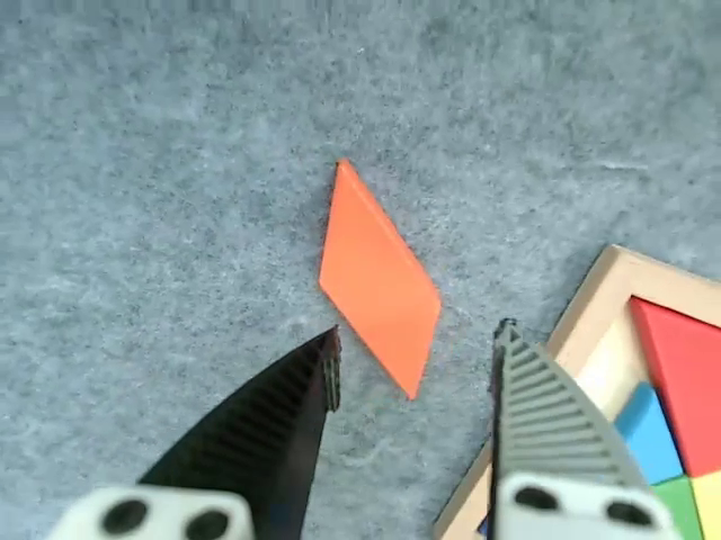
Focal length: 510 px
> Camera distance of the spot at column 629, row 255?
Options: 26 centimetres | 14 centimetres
14 centimetres
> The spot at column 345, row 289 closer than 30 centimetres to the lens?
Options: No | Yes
Yes
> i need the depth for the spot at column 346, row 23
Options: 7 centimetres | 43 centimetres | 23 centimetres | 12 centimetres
12 centimetres
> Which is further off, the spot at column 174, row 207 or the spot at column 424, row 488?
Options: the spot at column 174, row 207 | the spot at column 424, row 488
the spot at column 424, row 488
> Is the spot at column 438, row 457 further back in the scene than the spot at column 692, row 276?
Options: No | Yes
Yes
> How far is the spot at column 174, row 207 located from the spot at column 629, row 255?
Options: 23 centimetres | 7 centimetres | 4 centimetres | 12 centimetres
12 centimetres
